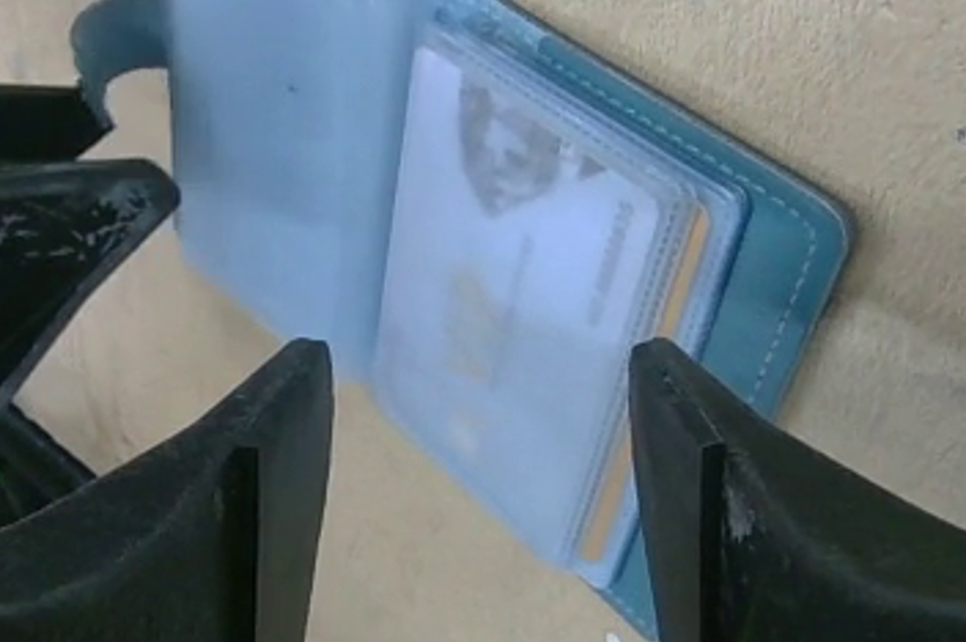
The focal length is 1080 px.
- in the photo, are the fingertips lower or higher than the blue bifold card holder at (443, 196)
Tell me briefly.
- In the photo, the fingertips appear lower than the blue bifold card holder at (443, 196).
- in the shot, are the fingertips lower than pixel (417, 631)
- No.
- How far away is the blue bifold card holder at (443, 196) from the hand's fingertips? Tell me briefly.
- The blue bifold card holder at (443, 196) lies roughly 49mm from the fingertips.
